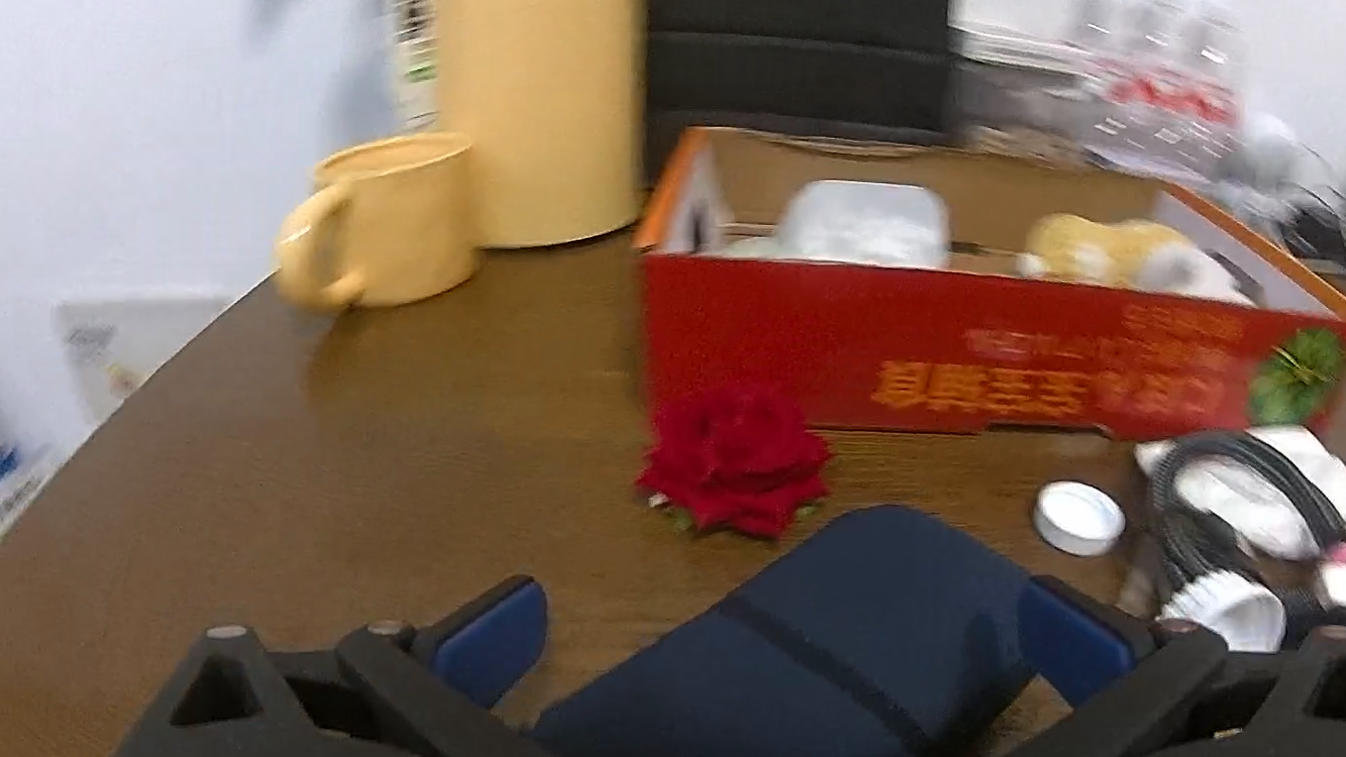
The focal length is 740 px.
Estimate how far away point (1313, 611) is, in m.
0.162
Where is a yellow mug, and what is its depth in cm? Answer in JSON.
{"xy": [384, 232], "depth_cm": 34.3}
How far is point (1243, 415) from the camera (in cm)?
28.9
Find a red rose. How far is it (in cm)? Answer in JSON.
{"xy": [737, 456], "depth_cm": 22.7}
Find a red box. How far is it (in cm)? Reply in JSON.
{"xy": [963, 349], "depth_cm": 26.7}
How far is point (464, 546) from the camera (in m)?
0.219
